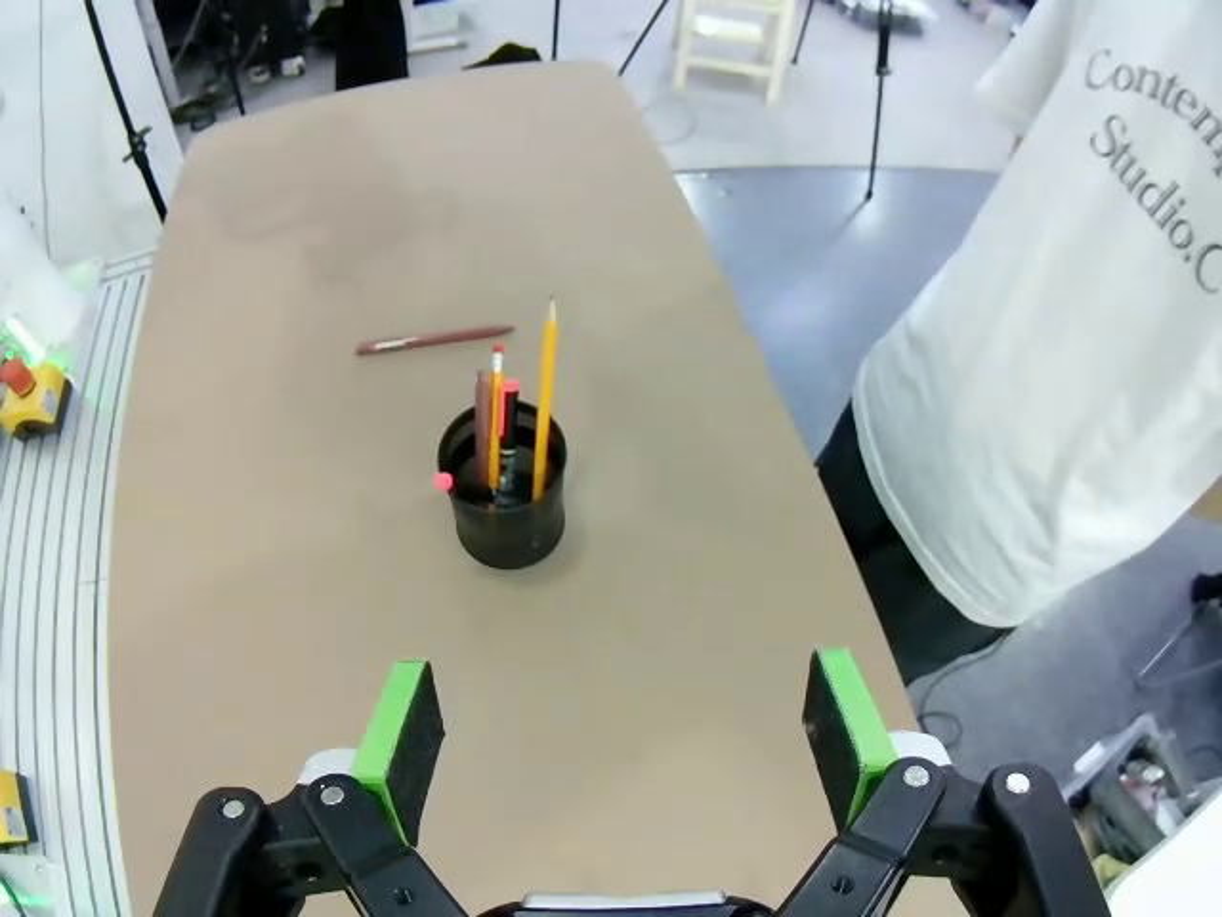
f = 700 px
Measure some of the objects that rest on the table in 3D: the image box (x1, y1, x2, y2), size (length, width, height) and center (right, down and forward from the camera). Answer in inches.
- black pencil cup: [437, 401, 567, 569]; [3.2, 3.0, 3.7]; [-2.8, 1.1, 18.9] in

